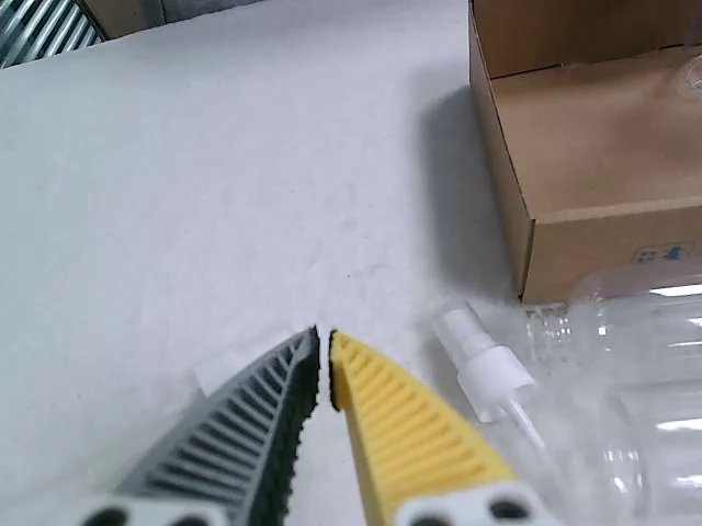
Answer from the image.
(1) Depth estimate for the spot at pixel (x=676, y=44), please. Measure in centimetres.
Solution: 24.7
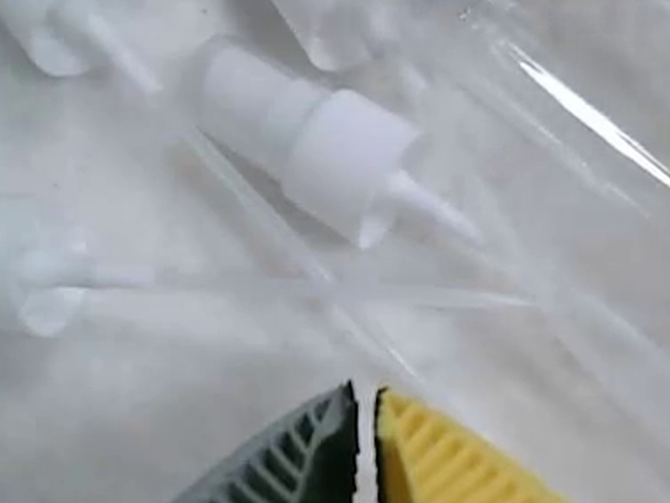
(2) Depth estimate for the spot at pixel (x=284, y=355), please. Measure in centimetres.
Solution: 16.3
